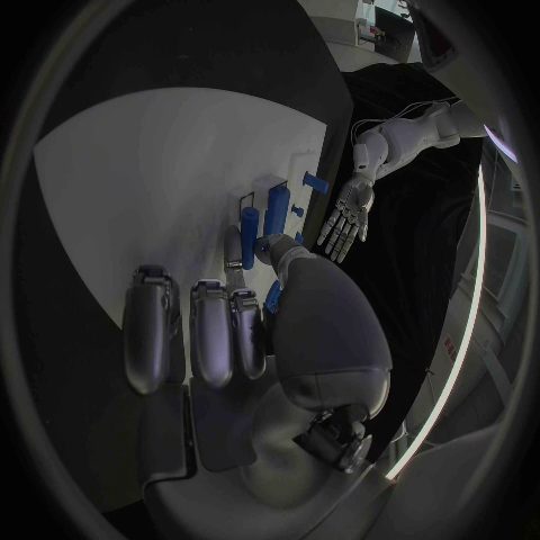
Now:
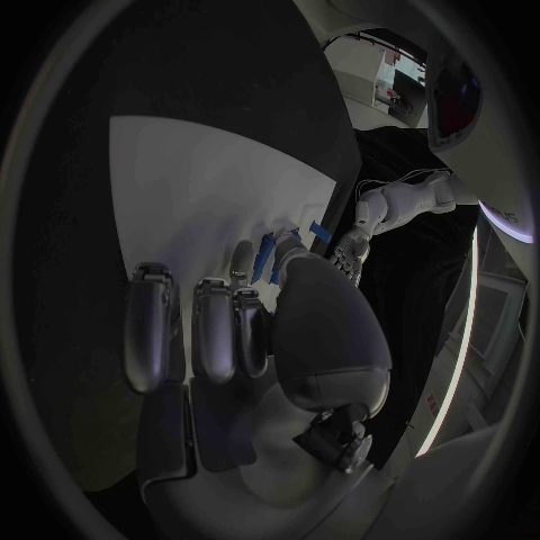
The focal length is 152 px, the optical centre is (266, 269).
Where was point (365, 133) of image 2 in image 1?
[352, 74]
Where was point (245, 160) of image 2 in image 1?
[196, 115]
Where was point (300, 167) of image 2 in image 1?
[277, 110]
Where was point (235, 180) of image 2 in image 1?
[188, 143]
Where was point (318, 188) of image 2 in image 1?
[306, 133]
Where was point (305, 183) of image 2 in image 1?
[287, 129]
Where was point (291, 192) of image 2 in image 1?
[271, 142]
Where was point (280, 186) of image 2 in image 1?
[254, 136]
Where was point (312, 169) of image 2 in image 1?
[293, 111]
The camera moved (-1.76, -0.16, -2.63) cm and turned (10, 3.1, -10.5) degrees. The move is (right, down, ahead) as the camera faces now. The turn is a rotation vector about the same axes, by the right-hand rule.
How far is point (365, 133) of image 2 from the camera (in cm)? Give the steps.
Match in image 1: (352, 74)
Lens distortion: too large to triangulate
Estimated depth ≈ 91.5 cm
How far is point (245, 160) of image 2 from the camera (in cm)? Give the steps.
Match in image 1: (196, 115)
Lens distortion: too large to triangulate
Estimated depth ≈ 10.6 cm
